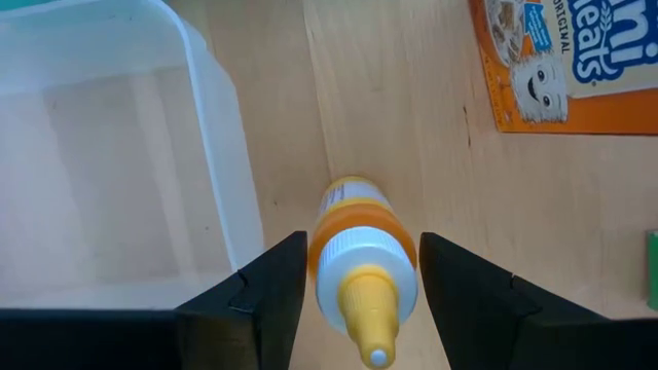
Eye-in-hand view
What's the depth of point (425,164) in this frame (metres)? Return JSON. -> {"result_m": 0.175}
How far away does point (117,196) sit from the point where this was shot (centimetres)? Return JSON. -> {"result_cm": 18.1}
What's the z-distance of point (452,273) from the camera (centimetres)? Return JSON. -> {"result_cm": 8.2}
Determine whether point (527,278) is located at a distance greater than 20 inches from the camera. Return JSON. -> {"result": false}
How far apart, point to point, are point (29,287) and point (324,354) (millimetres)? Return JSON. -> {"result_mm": 175}
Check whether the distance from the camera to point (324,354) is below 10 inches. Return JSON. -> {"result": true}
